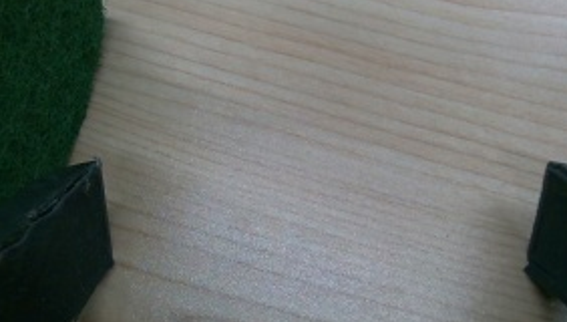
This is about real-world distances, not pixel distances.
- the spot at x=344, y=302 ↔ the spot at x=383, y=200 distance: 1.0 inches
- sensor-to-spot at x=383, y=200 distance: 4.0 inches
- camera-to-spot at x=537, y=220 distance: 3.2 inches
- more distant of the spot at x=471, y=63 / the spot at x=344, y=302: the spot at x=471, y=63
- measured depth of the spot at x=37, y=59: 3.3 inches
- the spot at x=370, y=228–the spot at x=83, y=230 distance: 2.3 inches
